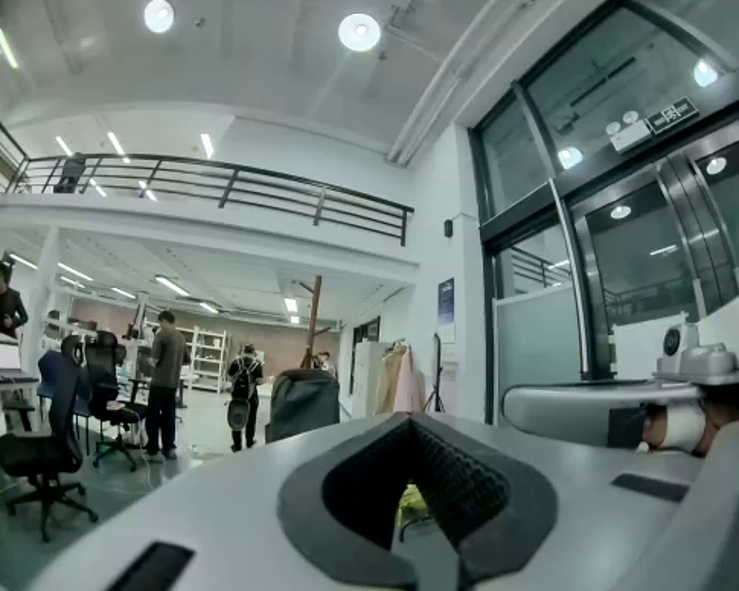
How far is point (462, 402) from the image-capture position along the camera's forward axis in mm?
1808

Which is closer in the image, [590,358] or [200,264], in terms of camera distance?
[590,358]

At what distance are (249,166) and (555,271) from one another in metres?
3.987

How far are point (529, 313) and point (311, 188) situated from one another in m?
3.280

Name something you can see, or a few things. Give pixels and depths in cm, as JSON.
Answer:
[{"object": "bag", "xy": [303, 405], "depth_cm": 94.4}]

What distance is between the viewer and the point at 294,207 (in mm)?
3154

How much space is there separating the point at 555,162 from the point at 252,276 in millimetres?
4600

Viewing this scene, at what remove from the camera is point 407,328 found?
10.394ft

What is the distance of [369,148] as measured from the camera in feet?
12.679

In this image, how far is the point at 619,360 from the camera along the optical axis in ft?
2.896

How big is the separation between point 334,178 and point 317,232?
126.1cm

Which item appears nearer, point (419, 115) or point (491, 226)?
point (491, 226)

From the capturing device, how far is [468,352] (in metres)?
1.921

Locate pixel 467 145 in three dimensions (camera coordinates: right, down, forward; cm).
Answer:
(126.8, -209.1, 266.0)

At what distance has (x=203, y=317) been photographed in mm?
6785

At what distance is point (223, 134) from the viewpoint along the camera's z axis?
10.506 feet

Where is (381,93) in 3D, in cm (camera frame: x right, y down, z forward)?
(7.8, -311.0, 291.2)

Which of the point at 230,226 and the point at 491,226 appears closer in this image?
the point at 491,226
